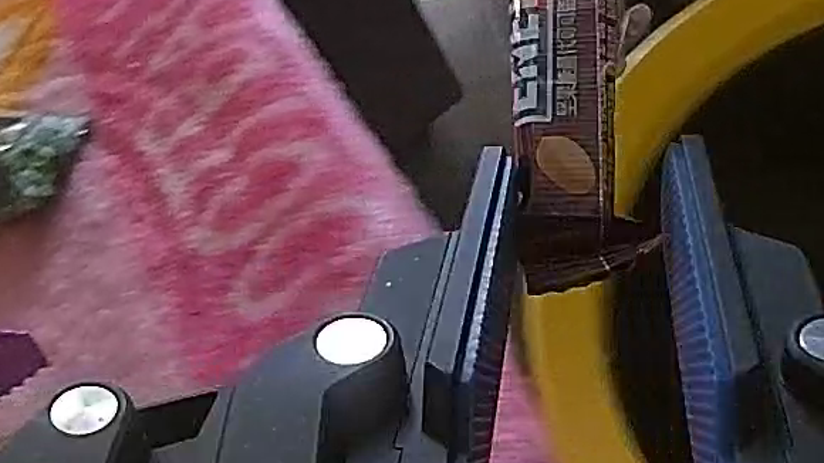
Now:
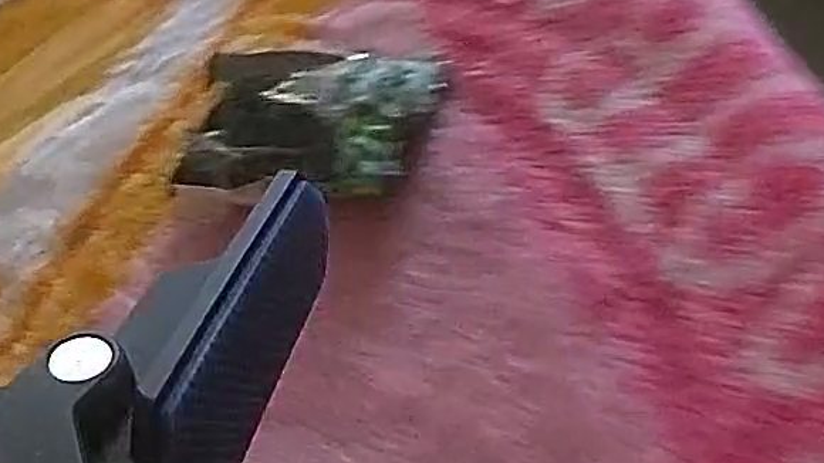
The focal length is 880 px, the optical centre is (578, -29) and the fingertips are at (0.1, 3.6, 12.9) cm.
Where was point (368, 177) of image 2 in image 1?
[30, 198]
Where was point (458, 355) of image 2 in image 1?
[75, 312]
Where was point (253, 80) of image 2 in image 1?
out of view
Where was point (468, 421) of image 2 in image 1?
[77, 353]
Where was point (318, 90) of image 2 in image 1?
[6, 142]
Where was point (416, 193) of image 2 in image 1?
[63, 207]
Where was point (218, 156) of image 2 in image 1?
out of view
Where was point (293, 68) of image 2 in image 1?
out of view
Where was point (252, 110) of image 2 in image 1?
out of view
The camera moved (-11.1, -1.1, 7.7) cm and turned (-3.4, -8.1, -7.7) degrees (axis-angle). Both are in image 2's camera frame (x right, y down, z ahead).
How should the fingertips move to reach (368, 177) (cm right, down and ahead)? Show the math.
In image 1: (30, 198)
Lens distortion: too large to triangulate
Depth by eye ≈ 21.0 cm
Right of the camera ≈ -5.2 cm
Down from the camera ≈ 5.1 cm
Offset = (right, down, depth) − fingertips = (-5.2, 5.1, 21.0) − (0.1, 3.6, 12.9) = (-5.3, 1.5, 8.1) cm
If I closed now, would that point be between the fingertips? no
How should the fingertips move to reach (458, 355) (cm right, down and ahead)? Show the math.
In image 1: (75, 312)
Lens distortion: too large to triangulate
Depth by eye ≈ 17.9 cm
Right of the camera ≈ -2.7 cm
Down from the camera ≈ 8.5 cm
Offset = (right, down, depth) − fingertips = (-2.7, 8.5, 17.9) − (0.1, 3.6, 12.9) = (-2.8, 4.9, 5.0) cm
If I closed now, would that point be between the fingertips? no
